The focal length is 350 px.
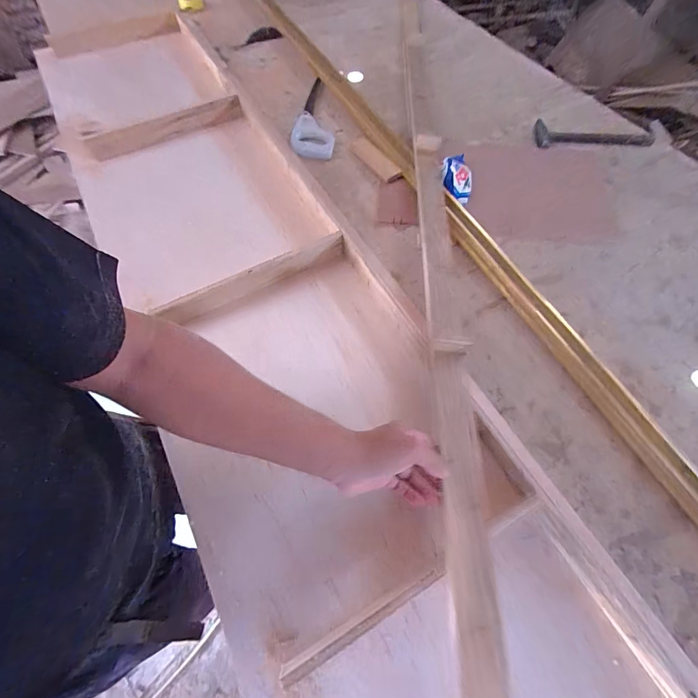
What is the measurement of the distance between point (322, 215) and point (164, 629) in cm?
72.8

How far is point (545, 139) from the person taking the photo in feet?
2.767

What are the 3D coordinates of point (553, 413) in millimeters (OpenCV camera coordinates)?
(320, 100, 554)

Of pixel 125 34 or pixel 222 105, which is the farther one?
pixel 125 34

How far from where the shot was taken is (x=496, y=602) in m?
0.372

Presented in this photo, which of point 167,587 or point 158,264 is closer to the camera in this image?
point 167,587

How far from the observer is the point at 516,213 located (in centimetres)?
74.4

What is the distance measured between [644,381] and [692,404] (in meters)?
0.071

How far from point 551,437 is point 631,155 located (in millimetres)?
743

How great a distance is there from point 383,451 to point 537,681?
334 mm

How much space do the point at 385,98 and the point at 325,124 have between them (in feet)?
0.707

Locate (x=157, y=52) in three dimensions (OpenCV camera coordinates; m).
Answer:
(-0.511, -0.791, 0.936)

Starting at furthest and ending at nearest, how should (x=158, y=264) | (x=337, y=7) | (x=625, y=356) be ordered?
(x=337, y=7)
(x=158, y=264)
(x=625, y=356)

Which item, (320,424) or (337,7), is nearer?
(320,424)

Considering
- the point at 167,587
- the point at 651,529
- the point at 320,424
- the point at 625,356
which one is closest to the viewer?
the point at 320,424

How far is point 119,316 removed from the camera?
0.933 feet

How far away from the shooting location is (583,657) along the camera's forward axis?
41.9cm

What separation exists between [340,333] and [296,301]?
4.16 inches

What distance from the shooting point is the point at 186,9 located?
1.047 metres

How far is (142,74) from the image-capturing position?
94.3 centimetres

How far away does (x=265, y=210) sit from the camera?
754 millimetres

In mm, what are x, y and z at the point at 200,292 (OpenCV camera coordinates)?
(-251, -96, 597)

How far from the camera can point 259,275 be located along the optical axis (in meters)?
0.632
